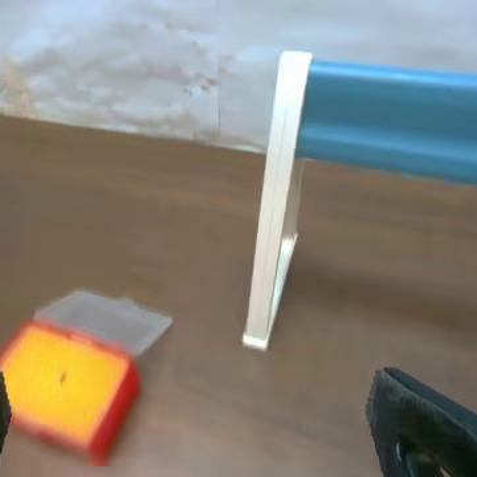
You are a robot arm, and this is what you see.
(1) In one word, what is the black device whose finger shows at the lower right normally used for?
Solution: Gripping
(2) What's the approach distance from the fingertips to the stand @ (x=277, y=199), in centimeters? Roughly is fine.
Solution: Approximately 25 centimeters.
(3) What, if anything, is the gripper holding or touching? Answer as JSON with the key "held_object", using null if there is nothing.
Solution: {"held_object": null}
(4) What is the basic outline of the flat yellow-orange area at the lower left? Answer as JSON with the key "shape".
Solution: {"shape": "rectangle"}
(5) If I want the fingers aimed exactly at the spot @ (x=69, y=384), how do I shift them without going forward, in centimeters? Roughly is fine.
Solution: Shift 11 centimeters to the left and 22 centimeters down.
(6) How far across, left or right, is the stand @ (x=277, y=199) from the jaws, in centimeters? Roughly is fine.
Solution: It comes to 7 centimeters to the right.
